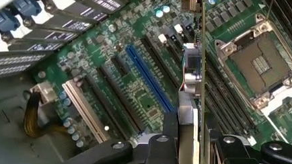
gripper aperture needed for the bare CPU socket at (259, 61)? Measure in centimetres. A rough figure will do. Something like 5 centimetres.
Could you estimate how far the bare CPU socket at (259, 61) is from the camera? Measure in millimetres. The camera is 302 millimetres from the bare CPU socket at (259, 61).
